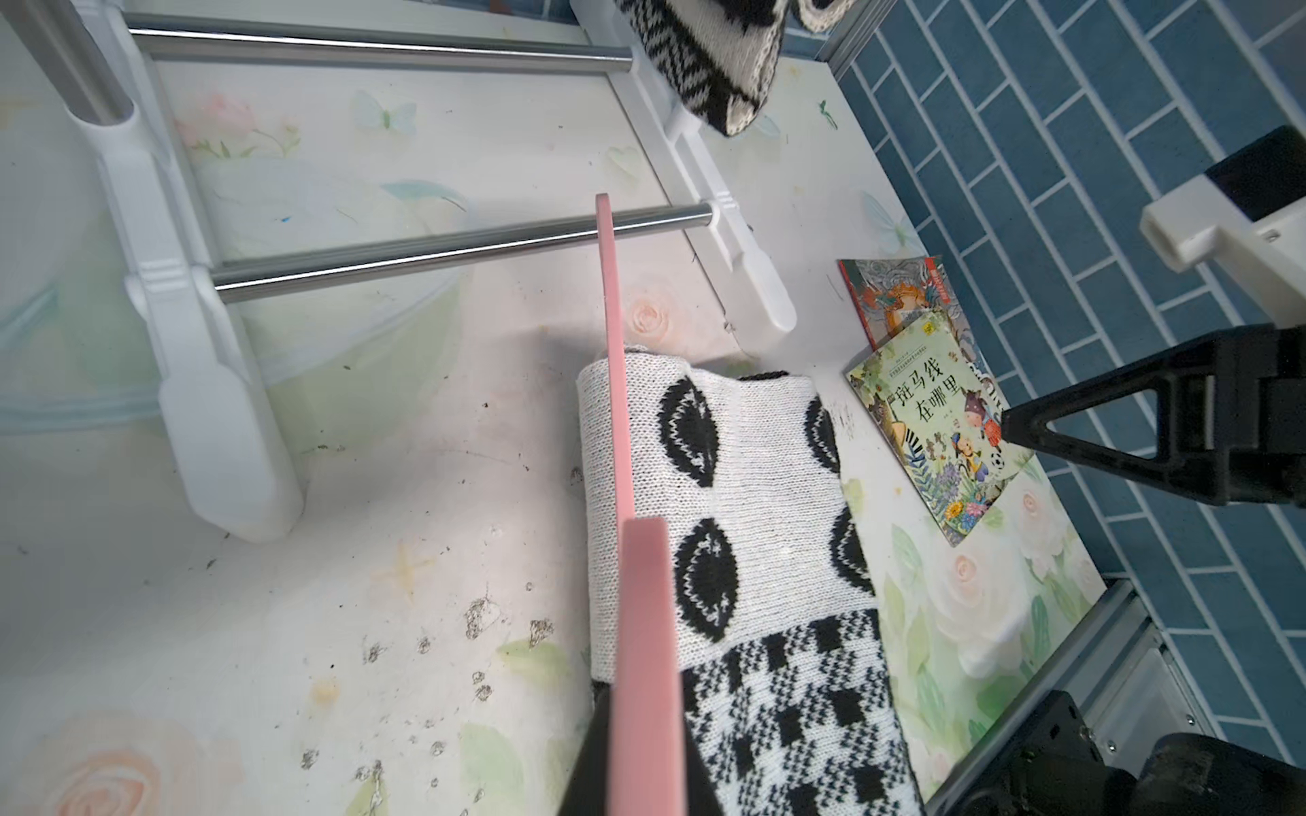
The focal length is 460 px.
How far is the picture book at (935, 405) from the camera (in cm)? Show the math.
True size ≈ 18.6 cm
Edge pixels: (893, 337), (994, 500)
Apparent size = sqrt((994 - 893)^2 + (500 - 337)^2) = 192 px
Distance from the camera = focal length * true size / apparent size = 460 * 18.6 / 192 = 44.6 cm
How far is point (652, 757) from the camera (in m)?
0.061
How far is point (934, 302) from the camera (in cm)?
53.8
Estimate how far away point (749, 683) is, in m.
0.256
